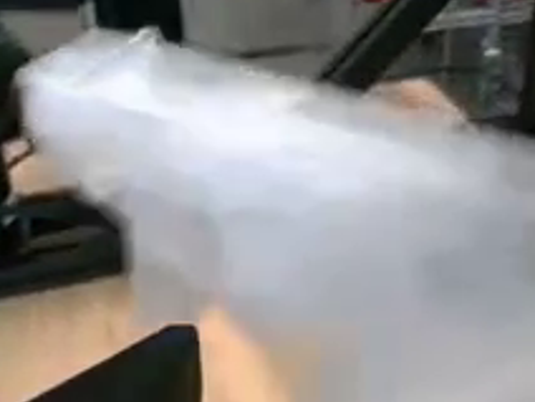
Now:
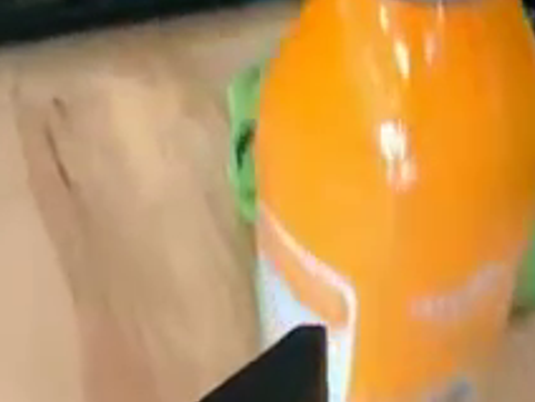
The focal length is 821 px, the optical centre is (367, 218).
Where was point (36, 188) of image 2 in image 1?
out of view
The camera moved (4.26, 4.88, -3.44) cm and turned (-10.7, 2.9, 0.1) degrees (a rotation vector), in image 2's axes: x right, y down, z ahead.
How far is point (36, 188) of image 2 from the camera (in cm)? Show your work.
Match in image 1: out of view, so can't triangulate
Depth by eye ≈ 40.7 cm
